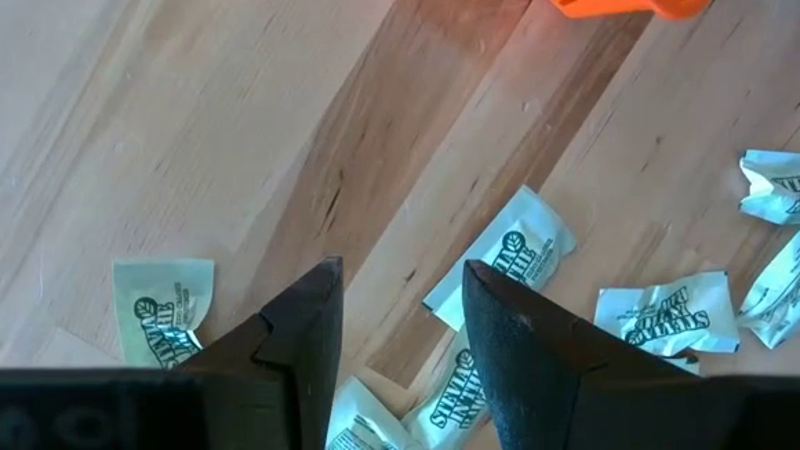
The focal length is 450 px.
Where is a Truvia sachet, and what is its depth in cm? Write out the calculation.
Pixel: (774, 169)
Opposite edges: (773, 152), (773, 221)
Span in the image = 221 - 152 = 69 px
Actual span ≈ 2.8 cm
Distance = focal length · actual span / span in the image = 450 · 2.8 / 69 = 18.3 cm
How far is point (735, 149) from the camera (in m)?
0.183
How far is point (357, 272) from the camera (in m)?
0.177
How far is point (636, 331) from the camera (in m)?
0.186
